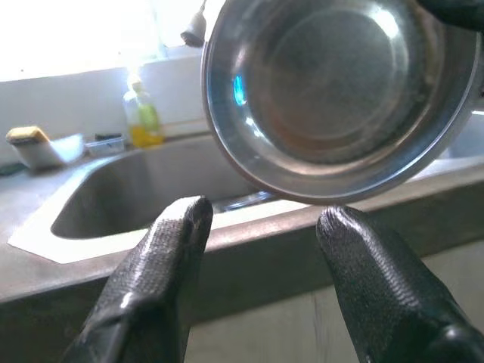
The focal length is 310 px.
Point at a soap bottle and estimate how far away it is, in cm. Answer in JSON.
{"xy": [141, 115], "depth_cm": 70.1}
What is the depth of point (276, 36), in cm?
21.1
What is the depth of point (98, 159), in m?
0.67
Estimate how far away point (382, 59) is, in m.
0.20
